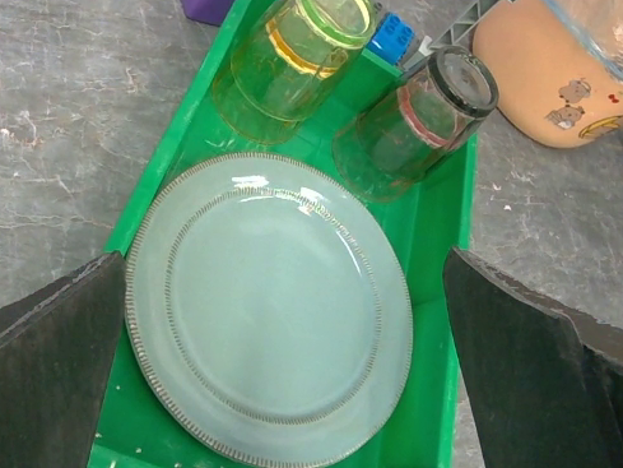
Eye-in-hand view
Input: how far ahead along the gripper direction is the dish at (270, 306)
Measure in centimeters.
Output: 10.6cm
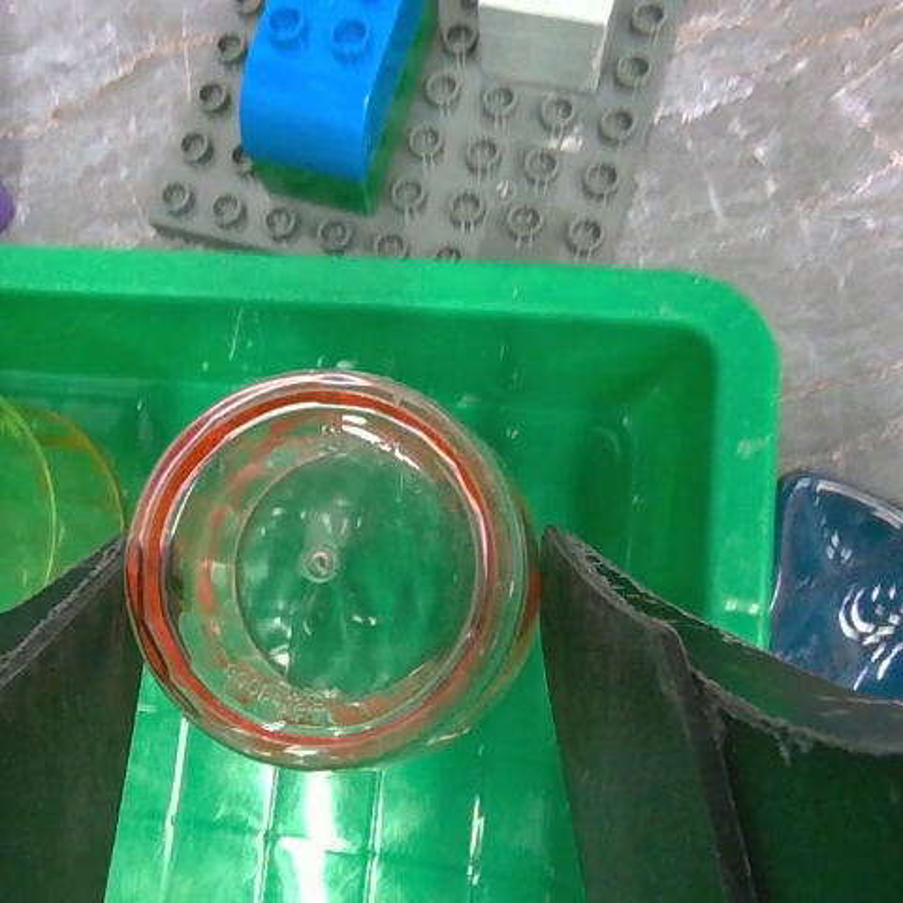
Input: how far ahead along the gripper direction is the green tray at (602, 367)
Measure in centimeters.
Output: 4.6cm
